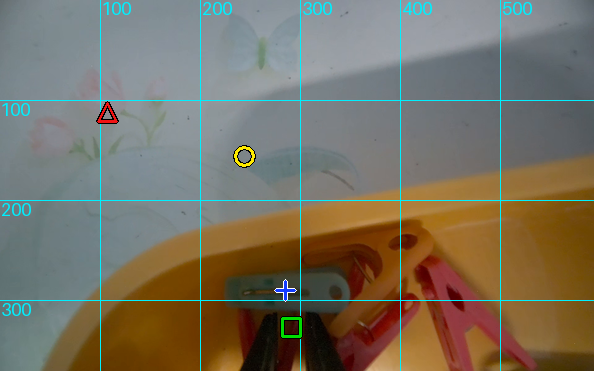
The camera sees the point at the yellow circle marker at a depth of 109 mm.
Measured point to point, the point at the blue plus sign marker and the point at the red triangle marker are 131 mm apart.
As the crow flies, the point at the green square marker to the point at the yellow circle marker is 81 mm.
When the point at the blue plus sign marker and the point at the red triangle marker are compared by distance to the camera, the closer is the point at the blue plus sign marker.
